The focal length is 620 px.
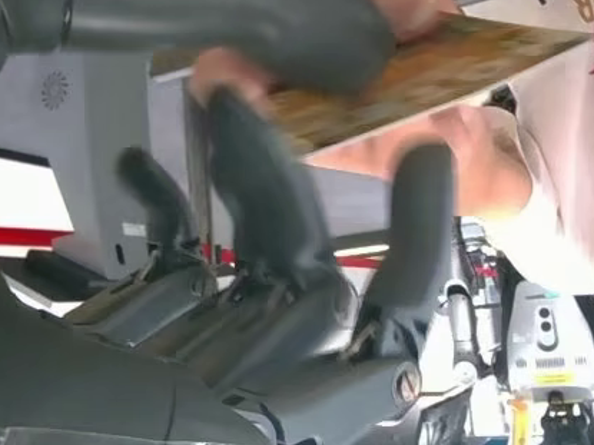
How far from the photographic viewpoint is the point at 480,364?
1.876 meters

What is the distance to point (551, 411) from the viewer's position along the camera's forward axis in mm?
1712

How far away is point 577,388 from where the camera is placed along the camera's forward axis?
1.664 meters

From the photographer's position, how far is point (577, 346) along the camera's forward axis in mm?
1664

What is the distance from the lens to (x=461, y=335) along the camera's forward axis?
193.2cm

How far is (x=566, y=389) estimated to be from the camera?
168.0cm
